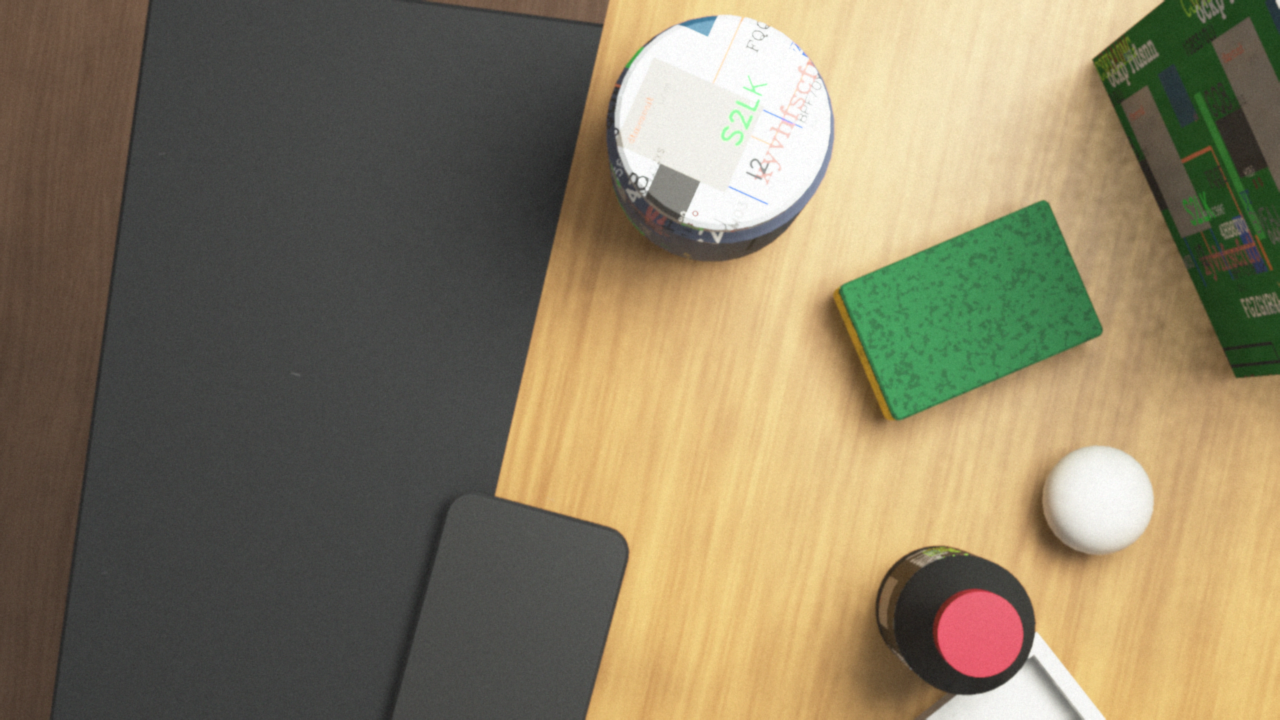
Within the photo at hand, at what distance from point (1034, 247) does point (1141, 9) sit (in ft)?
0.379

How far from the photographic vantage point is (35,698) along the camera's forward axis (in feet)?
5.942

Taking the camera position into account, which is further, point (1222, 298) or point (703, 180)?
point (1222, 298)

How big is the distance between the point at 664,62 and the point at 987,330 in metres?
0.177

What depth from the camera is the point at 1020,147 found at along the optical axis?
2.969ft

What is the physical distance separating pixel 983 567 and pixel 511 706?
200 millimetres

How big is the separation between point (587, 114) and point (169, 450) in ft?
0.708

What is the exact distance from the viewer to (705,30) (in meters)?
0.789

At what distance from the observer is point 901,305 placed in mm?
870

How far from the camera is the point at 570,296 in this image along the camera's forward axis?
2.963ft

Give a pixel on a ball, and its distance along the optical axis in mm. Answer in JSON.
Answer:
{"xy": [1098, 500], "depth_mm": 858}

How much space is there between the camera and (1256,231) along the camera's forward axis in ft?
2.597

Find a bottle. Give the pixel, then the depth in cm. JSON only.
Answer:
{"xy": [956, 619], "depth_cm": 79.0}

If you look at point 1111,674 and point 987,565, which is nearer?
point 987,565

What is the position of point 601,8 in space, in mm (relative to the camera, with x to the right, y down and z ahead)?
(-31, -287, 1828)

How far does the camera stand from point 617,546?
2.926 feet

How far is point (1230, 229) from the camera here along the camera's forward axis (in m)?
0.821

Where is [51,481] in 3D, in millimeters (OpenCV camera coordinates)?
(-477, 98, 1816)
